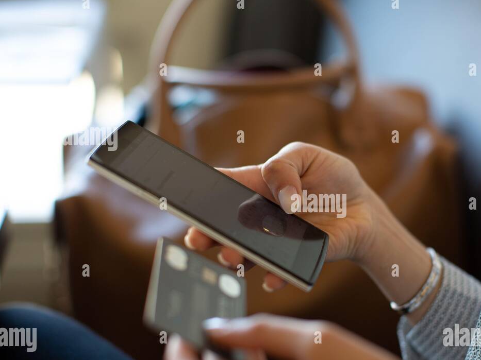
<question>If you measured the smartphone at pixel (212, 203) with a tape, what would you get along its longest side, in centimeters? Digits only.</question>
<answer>14.9</answer>
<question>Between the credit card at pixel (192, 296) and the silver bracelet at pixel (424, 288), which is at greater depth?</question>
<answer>silver bracelet</answer>
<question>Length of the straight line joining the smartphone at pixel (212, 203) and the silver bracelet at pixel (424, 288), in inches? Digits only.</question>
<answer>6.6</answer>
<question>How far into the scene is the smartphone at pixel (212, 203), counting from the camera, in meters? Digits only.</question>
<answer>0.560</answer>
